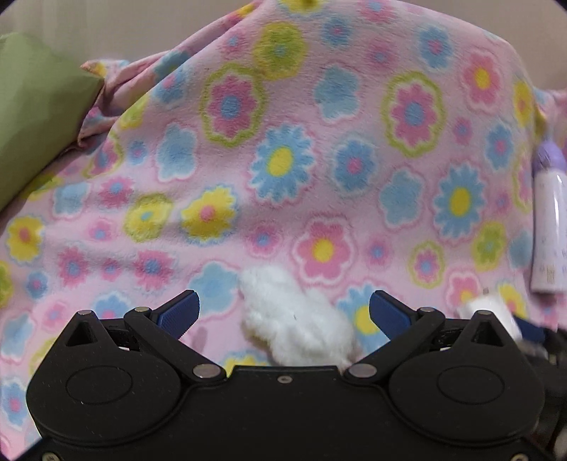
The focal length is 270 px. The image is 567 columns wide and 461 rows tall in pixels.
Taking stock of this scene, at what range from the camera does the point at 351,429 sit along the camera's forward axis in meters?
0.041

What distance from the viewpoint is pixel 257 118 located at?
0.788 ft

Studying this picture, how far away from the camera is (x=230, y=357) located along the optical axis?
17.8 centimetres

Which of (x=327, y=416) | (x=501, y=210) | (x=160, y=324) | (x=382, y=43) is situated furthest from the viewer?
(x=501, y=210)

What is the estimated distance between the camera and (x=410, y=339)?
74 millimetres

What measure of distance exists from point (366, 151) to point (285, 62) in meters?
0.114

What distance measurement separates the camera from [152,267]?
0.223 meters

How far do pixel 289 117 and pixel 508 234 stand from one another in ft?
0.910

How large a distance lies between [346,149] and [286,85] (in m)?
0.083

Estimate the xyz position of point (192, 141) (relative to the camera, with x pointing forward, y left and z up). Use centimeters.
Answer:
(25.5, 9.8, 9.4)

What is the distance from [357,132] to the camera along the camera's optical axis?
229 millimetres

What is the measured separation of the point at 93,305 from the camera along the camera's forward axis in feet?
0.605

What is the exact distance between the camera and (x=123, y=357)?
57 millimetres

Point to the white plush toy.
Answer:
[294,318]

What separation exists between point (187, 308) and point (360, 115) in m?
0.215

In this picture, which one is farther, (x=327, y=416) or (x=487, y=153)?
(x=487, y=153)

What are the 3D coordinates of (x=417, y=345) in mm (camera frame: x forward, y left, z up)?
(69, -41, -36)

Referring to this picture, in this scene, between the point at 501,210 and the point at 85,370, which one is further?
the point at 501,210
